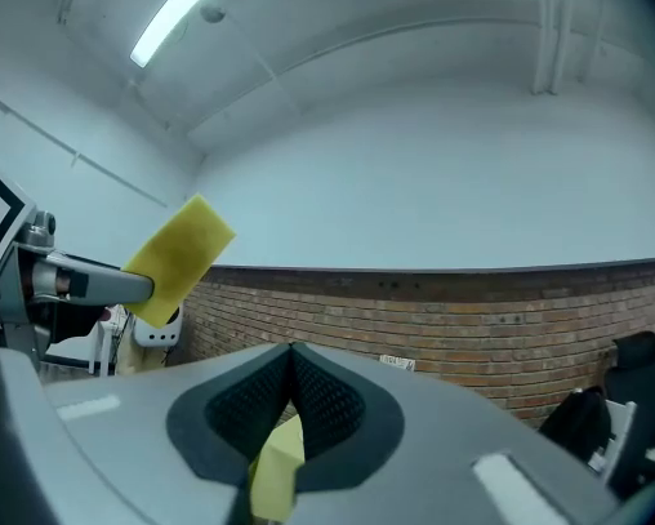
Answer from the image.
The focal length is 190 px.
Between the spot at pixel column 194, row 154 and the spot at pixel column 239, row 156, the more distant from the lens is the spot at pixel column 194, row 154.
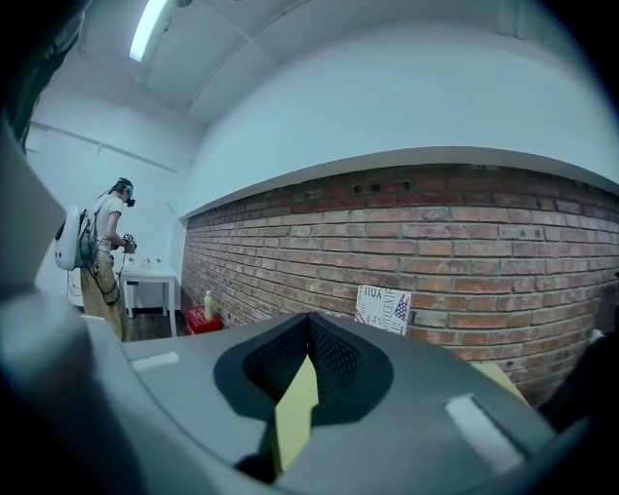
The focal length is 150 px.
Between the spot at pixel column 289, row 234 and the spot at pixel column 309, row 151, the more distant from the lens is the spot at pixel column 289, row 234.
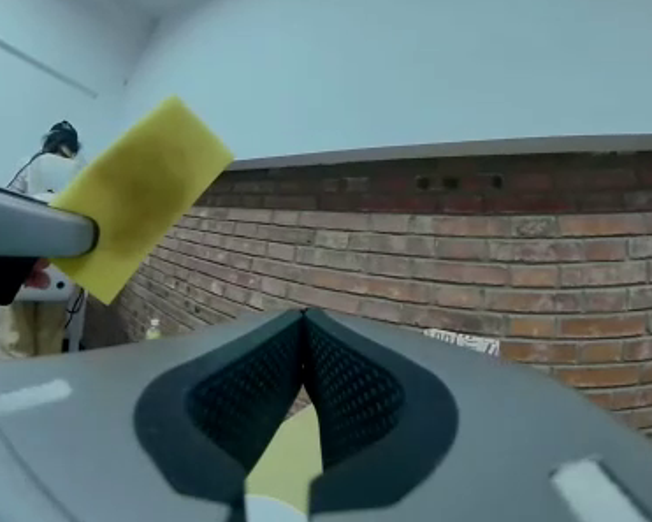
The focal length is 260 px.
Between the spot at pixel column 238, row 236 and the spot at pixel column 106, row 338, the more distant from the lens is the spot at pixel column 106, row 338.
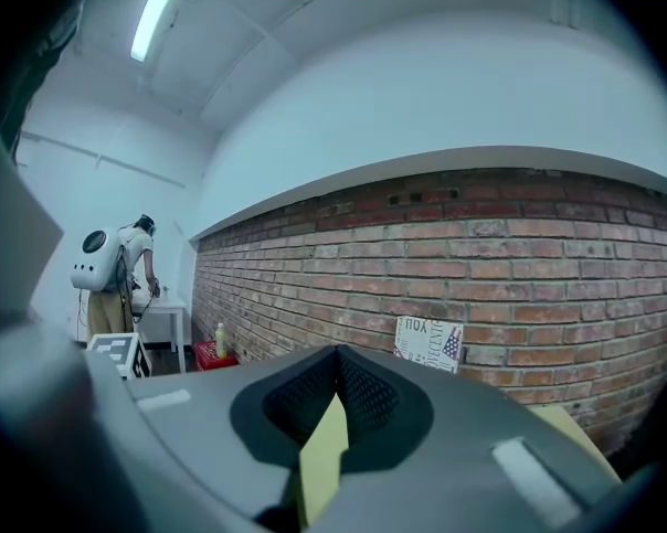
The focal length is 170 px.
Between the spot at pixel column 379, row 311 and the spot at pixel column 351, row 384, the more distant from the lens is the spot at pixel column 379, row 311.
